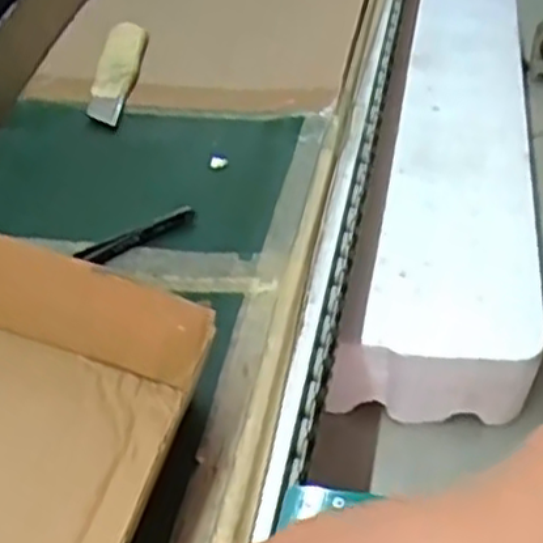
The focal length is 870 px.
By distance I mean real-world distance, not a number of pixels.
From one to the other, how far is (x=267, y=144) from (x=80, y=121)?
114mm

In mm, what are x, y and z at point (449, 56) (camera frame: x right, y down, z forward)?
(131, -158, 635)

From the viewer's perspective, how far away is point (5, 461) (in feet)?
1.000

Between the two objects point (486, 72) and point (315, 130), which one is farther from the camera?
point (486, 72)

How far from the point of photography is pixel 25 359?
13.19 inches

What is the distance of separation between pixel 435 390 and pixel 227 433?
0.156 metres

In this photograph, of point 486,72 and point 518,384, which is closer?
point 518,384

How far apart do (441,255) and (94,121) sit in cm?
20.9

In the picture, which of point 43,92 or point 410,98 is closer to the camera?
point 43,92

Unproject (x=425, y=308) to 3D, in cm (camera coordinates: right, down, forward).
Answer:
(8.1, 1.9, 44.8)

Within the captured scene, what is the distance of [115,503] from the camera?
0.971ft

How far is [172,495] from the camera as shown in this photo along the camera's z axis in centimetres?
30.0

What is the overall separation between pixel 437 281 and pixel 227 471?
0.201 meters

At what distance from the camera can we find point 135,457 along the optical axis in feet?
1.021

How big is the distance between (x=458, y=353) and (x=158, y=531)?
19.1 centimetres

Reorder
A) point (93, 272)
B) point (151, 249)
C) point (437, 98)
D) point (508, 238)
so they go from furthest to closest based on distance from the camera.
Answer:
point (437, 98) → point (508, 238) → point (151, 249) → point (93, 272)

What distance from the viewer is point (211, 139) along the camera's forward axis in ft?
1.551

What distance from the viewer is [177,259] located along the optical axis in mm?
398

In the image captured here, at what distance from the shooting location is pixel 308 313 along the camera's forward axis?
376 mm

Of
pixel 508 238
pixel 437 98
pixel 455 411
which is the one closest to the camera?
pixel 455 411

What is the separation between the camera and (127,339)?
32.8 centimetres

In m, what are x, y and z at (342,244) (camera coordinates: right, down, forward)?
(0.034, -0.013, 0.417)
